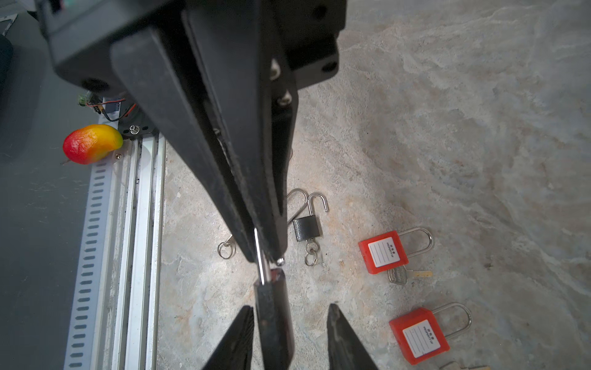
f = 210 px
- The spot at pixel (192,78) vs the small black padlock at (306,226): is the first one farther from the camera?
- No.
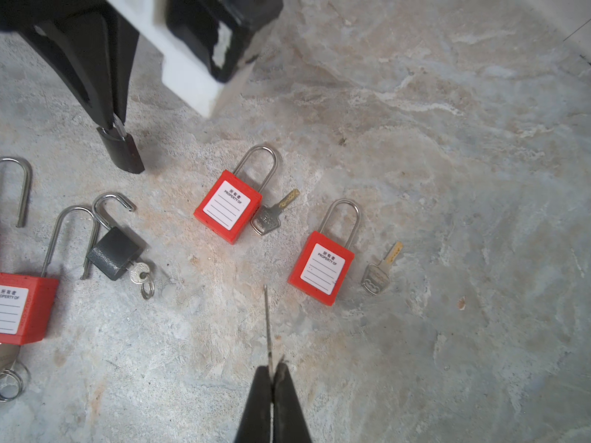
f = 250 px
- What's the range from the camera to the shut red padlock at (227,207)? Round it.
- Approx. 0.20 meters.
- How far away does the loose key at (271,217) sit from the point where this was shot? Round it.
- Approx. 0.22 meters.
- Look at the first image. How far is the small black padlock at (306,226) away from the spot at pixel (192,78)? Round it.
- Approx. 0.23 meters.
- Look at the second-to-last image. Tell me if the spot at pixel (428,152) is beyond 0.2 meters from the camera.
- Yes.
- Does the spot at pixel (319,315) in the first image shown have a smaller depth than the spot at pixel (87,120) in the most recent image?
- No.
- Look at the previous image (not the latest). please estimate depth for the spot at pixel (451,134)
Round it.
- Approx. 0.30 meters.
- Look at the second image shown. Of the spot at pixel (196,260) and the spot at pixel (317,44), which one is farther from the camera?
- The spot at pixel (317,44).
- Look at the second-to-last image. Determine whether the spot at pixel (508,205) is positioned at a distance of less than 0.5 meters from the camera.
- Yes.
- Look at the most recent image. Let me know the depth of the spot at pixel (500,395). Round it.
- Approx. 0.23 meters.
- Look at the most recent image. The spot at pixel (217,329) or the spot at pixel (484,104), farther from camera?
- The spot at pixel (484,104).
